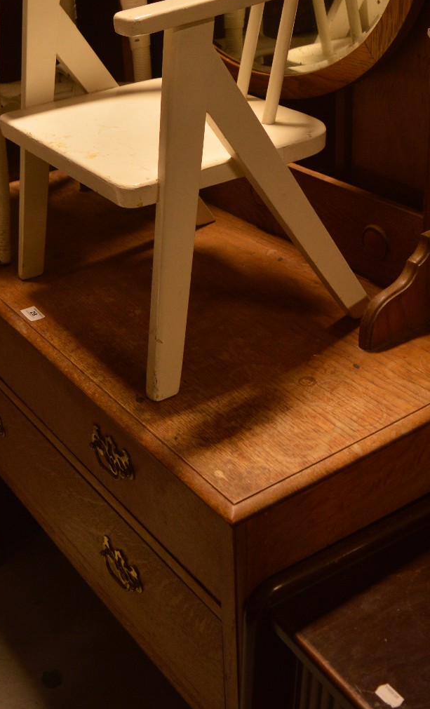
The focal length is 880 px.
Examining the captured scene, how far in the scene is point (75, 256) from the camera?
1.46 meters

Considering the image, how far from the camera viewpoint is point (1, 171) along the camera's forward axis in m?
1.38

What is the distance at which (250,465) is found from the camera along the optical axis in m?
0.99

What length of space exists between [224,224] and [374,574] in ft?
2.27

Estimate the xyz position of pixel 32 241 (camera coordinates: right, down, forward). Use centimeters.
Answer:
(-29, -18, 136)

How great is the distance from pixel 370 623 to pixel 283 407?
26 cm

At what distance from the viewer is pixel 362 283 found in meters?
1.31

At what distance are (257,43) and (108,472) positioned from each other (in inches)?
27.8

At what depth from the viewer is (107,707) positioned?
166 centimetres

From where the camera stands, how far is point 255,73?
140 cm

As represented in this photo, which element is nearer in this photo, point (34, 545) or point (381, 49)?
point (381, 49)

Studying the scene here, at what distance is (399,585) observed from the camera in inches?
41.6

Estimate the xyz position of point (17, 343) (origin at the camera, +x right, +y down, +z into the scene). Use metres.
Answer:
(-0.31, -0.02, 1.35)

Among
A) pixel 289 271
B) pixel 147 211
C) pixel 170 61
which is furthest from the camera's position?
pixel 147 211

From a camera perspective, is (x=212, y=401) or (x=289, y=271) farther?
(x=289, y=271)

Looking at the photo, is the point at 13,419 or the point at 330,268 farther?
the point at 13,419

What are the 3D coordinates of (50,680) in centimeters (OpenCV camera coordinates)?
(-31, 61, 171)

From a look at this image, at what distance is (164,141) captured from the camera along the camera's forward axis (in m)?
0.96

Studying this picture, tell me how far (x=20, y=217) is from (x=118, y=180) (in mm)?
349

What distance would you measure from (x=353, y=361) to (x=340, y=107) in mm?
389

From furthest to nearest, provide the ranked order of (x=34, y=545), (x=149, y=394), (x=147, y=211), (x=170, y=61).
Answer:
(x=34, y=545) → (x=147, y=211) → (x=149, y=394) → (x=170, y=61)

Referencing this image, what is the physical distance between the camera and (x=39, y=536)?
2043mm

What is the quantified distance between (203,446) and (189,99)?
393 mm
